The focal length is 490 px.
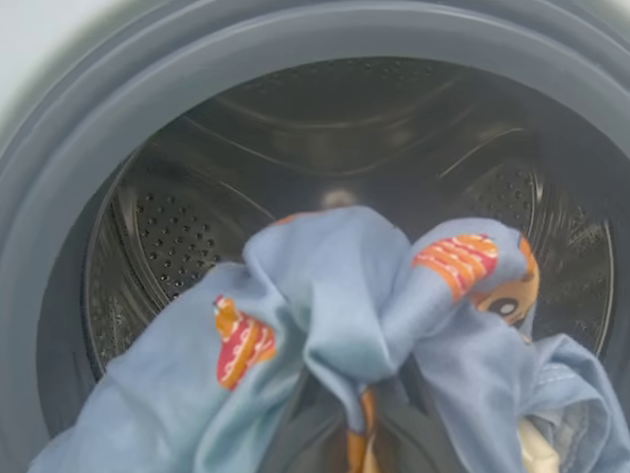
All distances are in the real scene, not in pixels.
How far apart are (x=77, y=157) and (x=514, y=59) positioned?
0.140 meters

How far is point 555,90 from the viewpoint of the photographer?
0.153 metres

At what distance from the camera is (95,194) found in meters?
0.170

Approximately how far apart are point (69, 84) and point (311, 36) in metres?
0.073

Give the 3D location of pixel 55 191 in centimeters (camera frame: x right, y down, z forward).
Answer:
(-8.1, -1.4, 16.4)

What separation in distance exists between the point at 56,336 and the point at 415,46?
0.171 meters

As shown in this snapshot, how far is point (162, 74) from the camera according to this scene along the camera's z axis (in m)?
0.148

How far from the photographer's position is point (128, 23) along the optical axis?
14.6 cm

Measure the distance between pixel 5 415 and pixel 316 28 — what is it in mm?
180

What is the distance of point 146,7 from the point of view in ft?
0.475

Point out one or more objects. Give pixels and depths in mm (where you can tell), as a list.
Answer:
- grey gasket (38,167): 161 mm
- steel drum (335,136)
- clothes (335,303)

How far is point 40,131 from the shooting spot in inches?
6.15

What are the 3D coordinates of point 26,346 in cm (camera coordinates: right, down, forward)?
(-10.4, 4.0, 18.5)

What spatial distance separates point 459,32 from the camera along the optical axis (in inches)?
5.70

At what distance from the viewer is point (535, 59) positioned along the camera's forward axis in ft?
0.487
